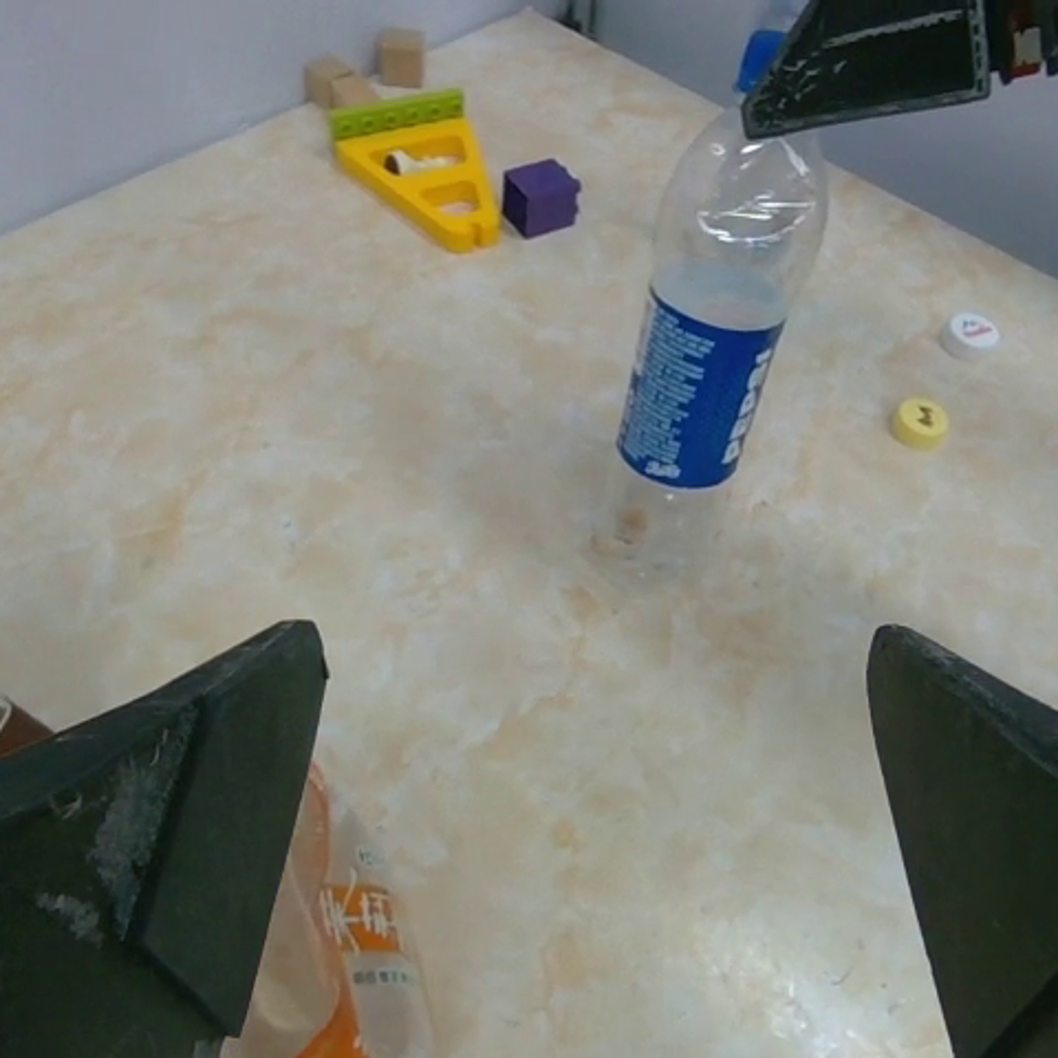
Tell me: the blue label at [699, 373] or the white cap at [973, 336], which is nearer the camera? Answer in a sentence. It's the blue label.
I'd like to know the width of the labelled bottle at [746, 192]. Answer in a sentence. It measures about 5.0 cm.
How wide does the hand have to open to take the blue label at [699, 373]? Answer in a sentence. It measures about 4.9 cm.
Which object, the labelled bottle at [746, 192] or the yellow cap at [920, 419], has more distance to the camera? Answer in a sentence. It's the yellow cap.
